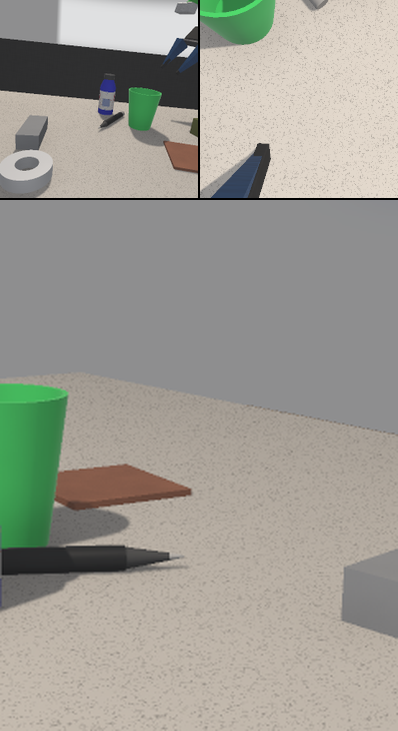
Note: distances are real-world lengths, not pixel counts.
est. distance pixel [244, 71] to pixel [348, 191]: 14.3 cm
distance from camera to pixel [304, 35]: 30.1 cm
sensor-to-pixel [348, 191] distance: 28.0 cm
